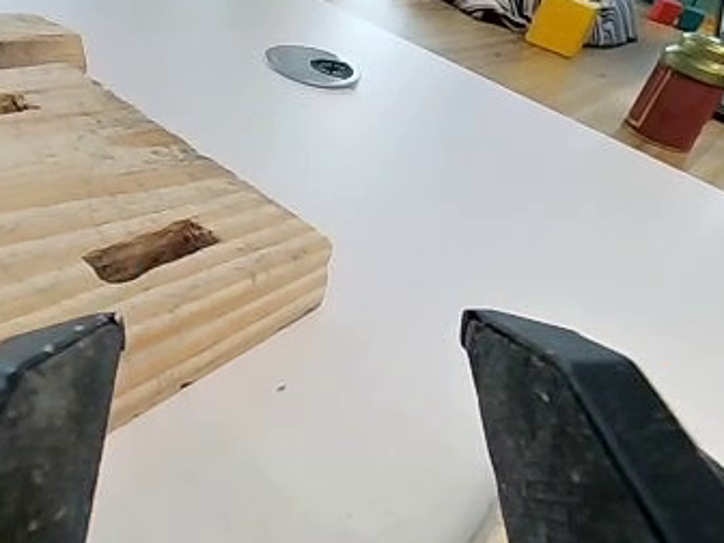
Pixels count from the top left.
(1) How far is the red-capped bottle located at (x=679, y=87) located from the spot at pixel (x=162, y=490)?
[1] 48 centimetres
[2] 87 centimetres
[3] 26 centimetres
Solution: 1
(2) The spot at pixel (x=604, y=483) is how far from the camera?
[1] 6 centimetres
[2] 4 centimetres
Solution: 1
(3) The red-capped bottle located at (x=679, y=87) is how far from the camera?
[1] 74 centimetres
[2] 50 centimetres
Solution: 2
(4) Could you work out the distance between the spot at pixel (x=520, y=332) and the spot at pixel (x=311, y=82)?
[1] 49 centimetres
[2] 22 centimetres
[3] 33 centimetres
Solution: 3
